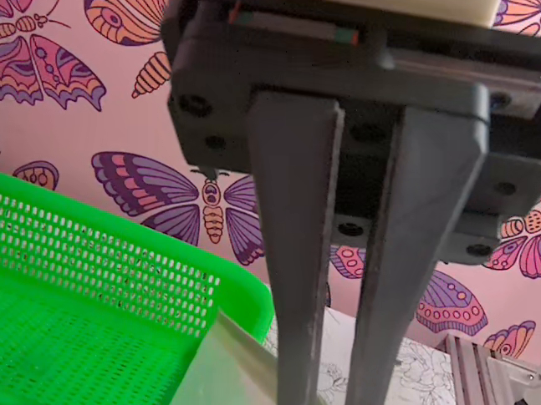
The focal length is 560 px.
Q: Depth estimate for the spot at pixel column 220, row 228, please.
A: The picture puts the spot at pixel column 220, row 228 at a depth of 82.6 centimeters.
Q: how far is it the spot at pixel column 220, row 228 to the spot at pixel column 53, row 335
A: From the spot at pixel column 220, row 228 to the spot at pixel column 53, row 335 it is 28.6 centimeters.
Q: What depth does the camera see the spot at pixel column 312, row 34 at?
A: From the viewpoint of this photo, the spot at pixel column 312, row 34 is 13.3 centimeters away.
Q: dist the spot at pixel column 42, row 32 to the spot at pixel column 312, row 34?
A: Measured point to point, the spot at pixel column 42, row 32 and the spot at pixel column 312, row 34 are 73.5 centimeters apart.
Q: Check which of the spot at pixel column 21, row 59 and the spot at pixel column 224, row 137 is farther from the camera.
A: Looking at the spot at pixel column 21, row 59 and the spot at pixel column 224, row 137, the one further back is the spot at pixel column 21, row 59.
